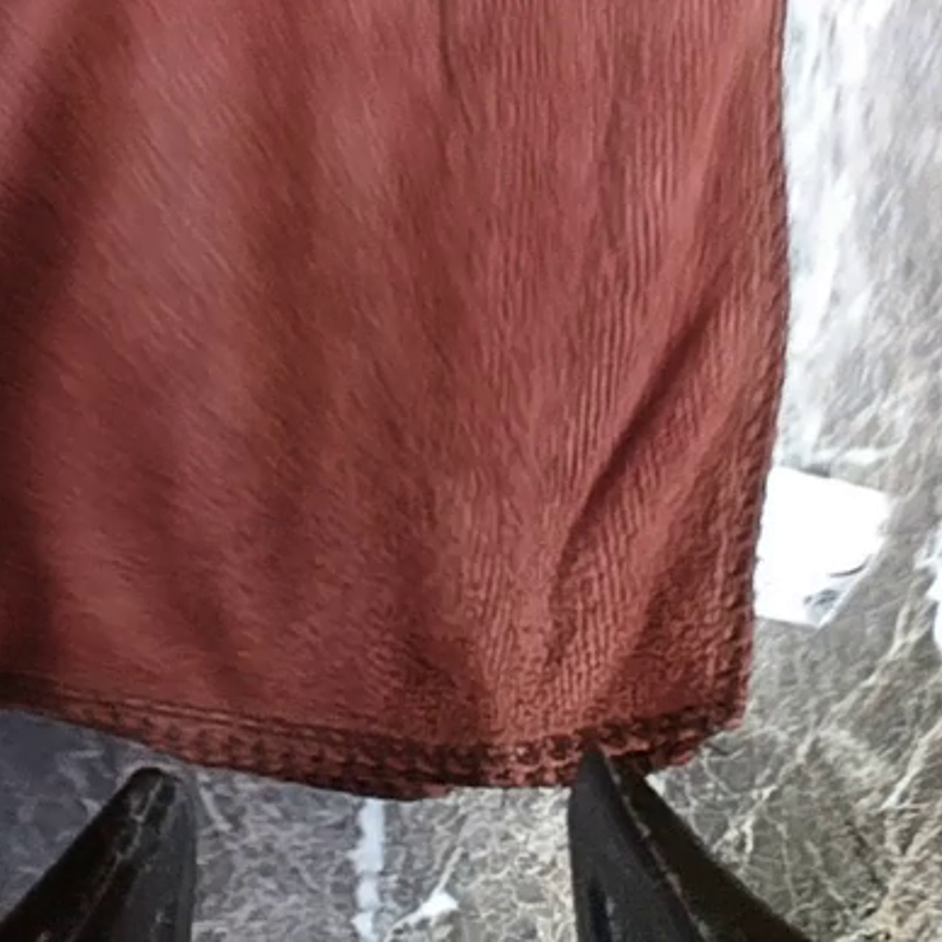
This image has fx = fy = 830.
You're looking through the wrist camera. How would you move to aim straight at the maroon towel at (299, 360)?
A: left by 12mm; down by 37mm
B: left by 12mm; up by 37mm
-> B
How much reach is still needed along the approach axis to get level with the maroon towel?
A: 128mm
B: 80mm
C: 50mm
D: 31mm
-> C
